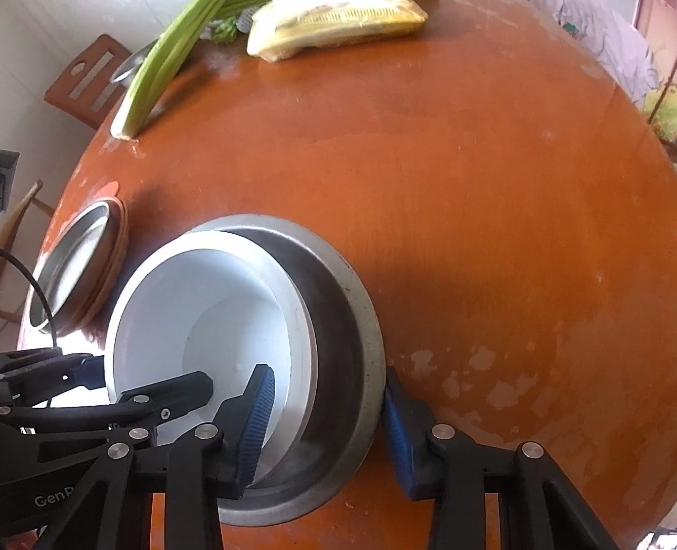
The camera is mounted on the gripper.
> What's the z-distance of the point at column 431, row 422 from the camera?
8 centimeters
> In this picture, how far from the camera is the point at column 326, row 283?
12 centimeters
> Guess how far the point at column 235, row 267 is from the lens.
13 centimeters
> what depth is the point at column 297, row 208 at
21 centimeters
> As seen in the photo, which lies farther from the camera: the point at column 116, row 269 or the point at column 471, row 359?
the point at column 116, row 269
> Depth estimate for the point at column 478, row 259, please.
17 centimeters
> Compute the norm of the vector from the point at column 478, row 259 to the point at column 471, row 359.
6 centimeters
